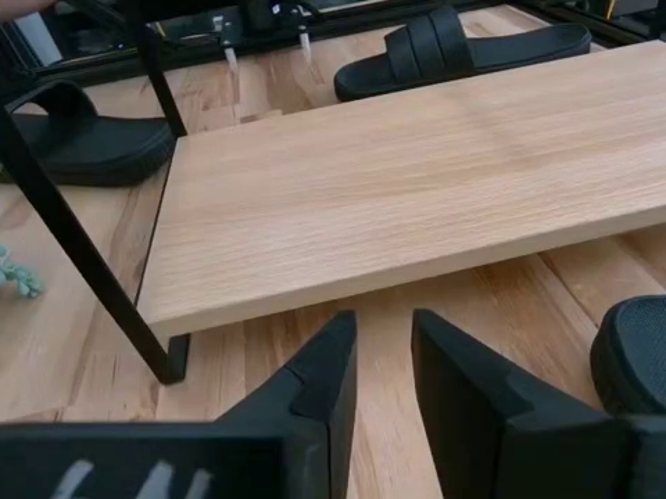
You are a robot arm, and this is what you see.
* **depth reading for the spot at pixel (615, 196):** 23.1 cm
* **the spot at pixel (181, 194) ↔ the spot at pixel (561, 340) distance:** 23.5 cm
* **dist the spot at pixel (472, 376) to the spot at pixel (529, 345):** 17.0 cm
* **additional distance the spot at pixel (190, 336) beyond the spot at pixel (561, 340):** 4.1 cm
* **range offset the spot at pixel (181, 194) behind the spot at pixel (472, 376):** 22.0 cm
